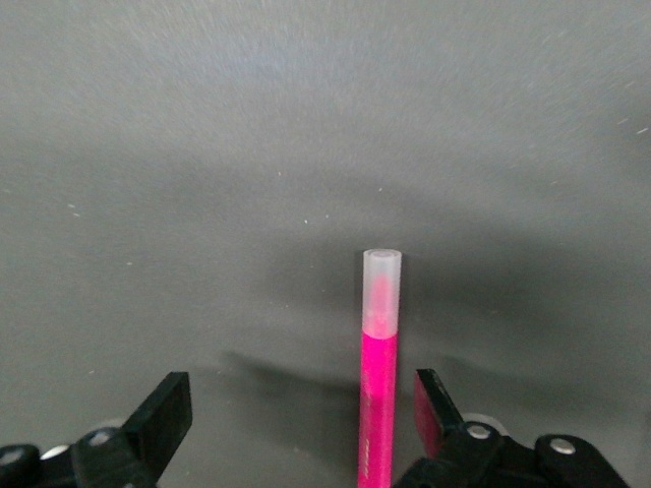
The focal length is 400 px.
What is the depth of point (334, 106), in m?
0.15
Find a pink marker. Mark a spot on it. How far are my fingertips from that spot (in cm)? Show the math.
Where the fingertips would meet: at (303, 397), depth ≈ 16.4 cm
Pink marker: at (380, 261), depth ≈ 16.2 cm
Ahead = object depth − fingertip depth = 16.2 − 16.4 = -0.2 cm
Right of the fingertips ≈ 3.2 cm
Down from the fingertips ≈ -5.7 cm
Distance = √(ahead² + right² + down²) = √((-0.2)² + 3.2² + (-5.7)²) = 6.5 cm
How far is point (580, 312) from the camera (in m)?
0.17
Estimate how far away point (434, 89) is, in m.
0.15
